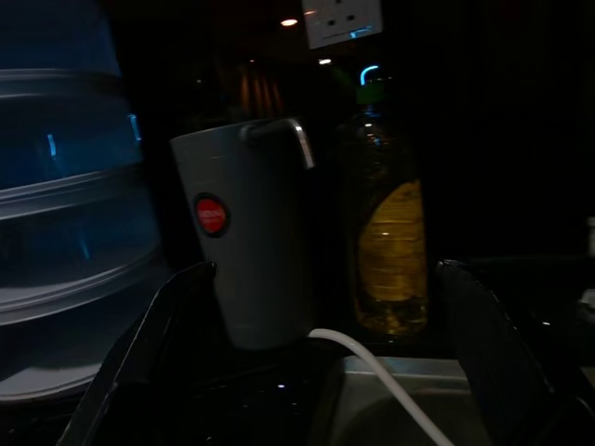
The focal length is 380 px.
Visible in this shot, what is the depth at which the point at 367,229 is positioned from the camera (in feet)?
1.259

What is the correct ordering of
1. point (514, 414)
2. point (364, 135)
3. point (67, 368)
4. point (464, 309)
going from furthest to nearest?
point (67, 368) > point (364, 135) > point (464, 309) > point (514, 414)

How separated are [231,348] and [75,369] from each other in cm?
16.2

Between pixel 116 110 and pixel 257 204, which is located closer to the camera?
pixel 257 204

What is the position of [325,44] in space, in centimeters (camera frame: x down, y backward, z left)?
(-17.8, -39.3, -3.1)

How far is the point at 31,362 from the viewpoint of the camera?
41.3cm

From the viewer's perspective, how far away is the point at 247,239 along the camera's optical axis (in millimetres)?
356

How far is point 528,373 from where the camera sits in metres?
0.066

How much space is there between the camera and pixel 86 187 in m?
0.356

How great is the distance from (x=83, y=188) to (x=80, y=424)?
0.343 metres

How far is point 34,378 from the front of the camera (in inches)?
15.36

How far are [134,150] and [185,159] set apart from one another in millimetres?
145

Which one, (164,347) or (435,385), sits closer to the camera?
(164,347)

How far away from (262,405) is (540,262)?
31.3cm

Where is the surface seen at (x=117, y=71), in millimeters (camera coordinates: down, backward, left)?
(-170, -446, 211)

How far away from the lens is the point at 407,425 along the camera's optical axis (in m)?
0.321

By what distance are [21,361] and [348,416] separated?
35.5 centimetres

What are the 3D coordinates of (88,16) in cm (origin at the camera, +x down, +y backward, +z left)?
(-22.6, -42.9, 23.5)

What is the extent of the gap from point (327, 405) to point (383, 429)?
0.051 meters

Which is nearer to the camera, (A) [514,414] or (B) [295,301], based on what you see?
(A) [514,414]

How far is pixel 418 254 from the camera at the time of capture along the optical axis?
1.199ft

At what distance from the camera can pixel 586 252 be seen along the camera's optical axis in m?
0.375

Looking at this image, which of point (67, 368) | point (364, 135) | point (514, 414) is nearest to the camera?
point (514, 414)
